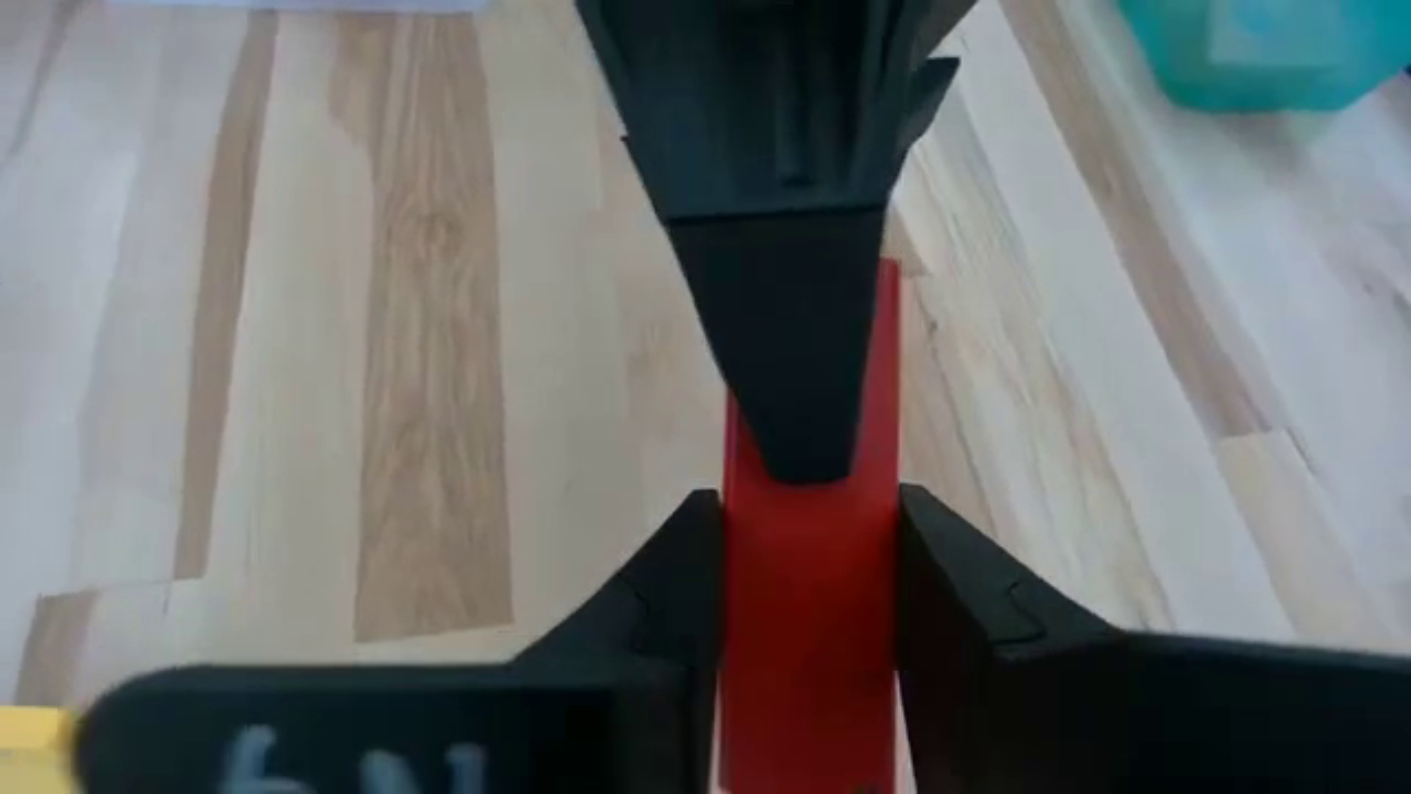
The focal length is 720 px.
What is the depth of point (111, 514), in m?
0.221
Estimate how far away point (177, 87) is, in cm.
29.6
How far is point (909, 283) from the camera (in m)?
0.293
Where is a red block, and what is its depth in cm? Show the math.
Location: (810, 537)
Edge pixels: (725, 526), (893, 528)
Span in the image = √((893 − 725)² + (528 − 526)²) = 168 px
True span ≈ 2.2 cm
Distance = focal length × true span / span in the image = 720 × 2.2 / 168 = 9.4 cm
